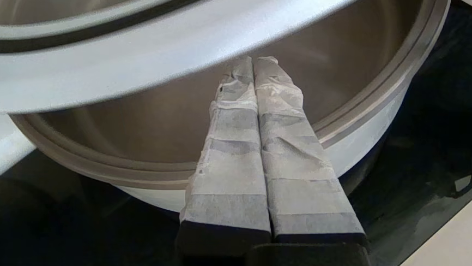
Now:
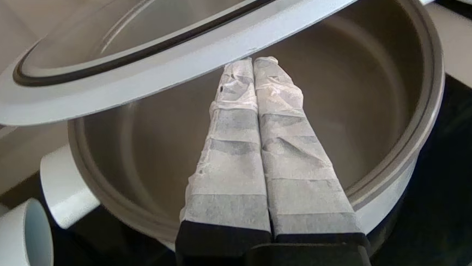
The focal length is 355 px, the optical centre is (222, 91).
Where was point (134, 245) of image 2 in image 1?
[88, 192]
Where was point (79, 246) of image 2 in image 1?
[25, 197]
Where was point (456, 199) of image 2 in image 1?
[449, 125]
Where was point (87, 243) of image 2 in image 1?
[34, 193]
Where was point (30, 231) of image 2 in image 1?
out of view
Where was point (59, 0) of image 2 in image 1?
out of view
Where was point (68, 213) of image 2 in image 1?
out of view
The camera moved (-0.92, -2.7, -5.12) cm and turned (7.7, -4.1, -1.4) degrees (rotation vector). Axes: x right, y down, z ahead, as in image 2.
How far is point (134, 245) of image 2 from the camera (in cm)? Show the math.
In image 1: (88, 192)
Lens distortion: small
With the camera's turn undone = (88, 192) rotated by (-7.7, 4.1, 1.4) degrees = (108, 240)
Disparity in x = 108 - 134 = -26 px
Pixels from centre = 108 - 222 = -114 px
Depth = (focal length * move right - pixels from centre * move ahead) / disparity = (355 * (-0.92) - (-114) * (-5.12)) / (-26) = (-326.6 - 583.68) / (-26) = -910.28 / (-26) = 35.0 cm
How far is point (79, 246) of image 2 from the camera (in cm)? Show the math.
In image 1: (25, 197)
Lens distortion: small
With the camera's turn undone = (25, 197) rotated by (-7.7, 4.1, 1.4) degrees = (45, 242)
Disparity in x = 45 - 79 = -34 px
Pixels from centre = 45 - 222 = -177 px
Depth = (focal length * move right - pixels from centre * move ahead) / disparity = (355 * (-0.92) - (-177) * (-5.12)) / (-34) = (-326.6 - 906.24) / (-34) = -1232.84 / (-34) = 36.3 cm
